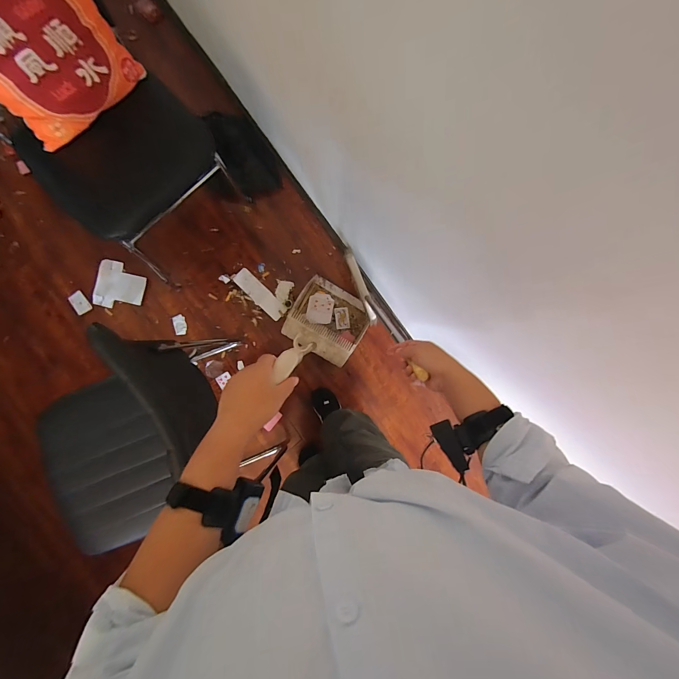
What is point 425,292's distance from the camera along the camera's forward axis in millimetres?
890

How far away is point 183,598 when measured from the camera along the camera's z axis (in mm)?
239

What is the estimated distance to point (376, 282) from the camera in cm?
117.9

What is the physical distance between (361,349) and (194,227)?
0.784 m

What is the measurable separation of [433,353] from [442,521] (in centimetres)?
28.8

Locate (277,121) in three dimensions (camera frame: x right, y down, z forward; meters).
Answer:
(-0.206, -0.722, 1.059)

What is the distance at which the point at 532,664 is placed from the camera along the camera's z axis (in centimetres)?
14.8

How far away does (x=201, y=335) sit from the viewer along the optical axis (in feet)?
3.965

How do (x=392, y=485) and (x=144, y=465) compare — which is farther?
(x=144, y=465)

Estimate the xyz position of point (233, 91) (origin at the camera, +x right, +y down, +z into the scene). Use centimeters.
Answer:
(-38.4, -89.7, 115.5)

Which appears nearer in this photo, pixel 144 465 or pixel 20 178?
pixel 144 465

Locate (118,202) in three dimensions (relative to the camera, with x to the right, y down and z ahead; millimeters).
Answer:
(-597, -370, 862)

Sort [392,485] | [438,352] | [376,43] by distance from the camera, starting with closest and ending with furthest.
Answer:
1. [392,485]
2. [438,352]
3. [376,43]

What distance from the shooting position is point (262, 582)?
22.2 centimetres

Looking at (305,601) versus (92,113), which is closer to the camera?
(305,601)

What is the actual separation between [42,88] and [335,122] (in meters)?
0.658

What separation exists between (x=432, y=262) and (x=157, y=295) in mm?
1006

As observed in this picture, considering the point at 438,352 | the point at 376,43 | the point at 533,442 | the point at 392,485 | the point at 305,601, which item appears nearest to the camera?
the point at 305,601

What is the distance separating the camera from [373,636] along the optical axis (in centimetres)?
17.4

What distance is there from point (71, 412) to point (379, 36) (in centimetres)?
114.5

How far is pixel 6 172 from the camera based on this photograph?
44.82 inches

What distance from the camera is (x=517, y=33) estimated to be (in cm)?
48.9

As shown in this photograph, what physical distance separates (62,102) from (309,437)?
46.55 inches
